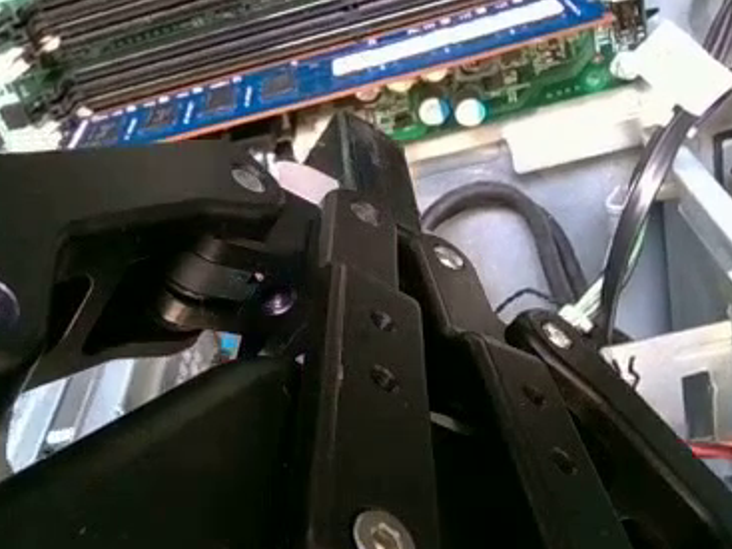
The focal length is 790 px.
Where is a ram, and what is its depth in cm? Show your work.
Pixel: (445, 52)
Endpoints: (73, 145), (595, 0)
Span in pixels = √((595 − 73)² + (145 − 0)²) = 542 px
True span ≈ 12.9 cm
Depth = focal length × true span ÷ span in pixels = 790 × 12.9 ÷ 542 = 18.8 cm
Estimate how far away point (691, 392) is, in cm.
21.3
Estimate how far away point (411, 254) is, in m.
0.125
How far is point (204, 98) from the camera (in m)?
0.195
